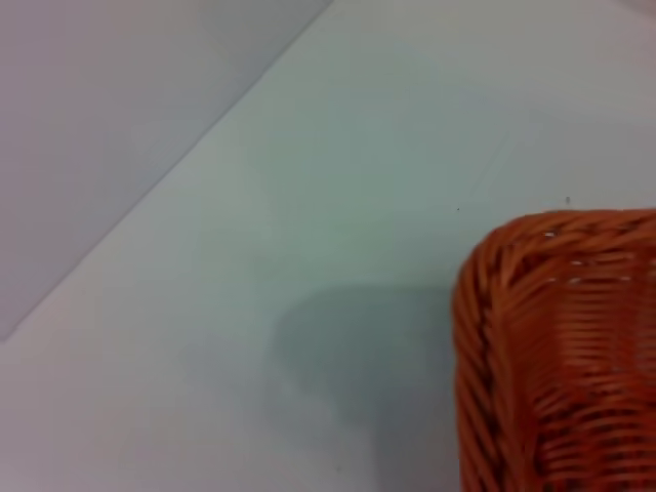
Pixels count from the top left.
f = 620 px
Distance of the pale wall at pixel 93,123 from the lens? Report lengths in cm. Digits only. 29.8
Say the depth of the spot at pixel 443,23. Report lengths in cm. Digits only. 40.3
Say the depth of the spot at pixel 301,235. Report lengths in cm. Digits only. 33.5
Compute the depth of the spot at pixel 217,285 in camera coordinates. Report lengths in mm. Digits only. 327
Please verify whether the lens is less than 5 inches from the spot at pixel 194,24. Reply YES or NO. NO
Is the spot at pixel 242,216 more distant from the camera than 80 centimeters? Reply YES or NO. NO
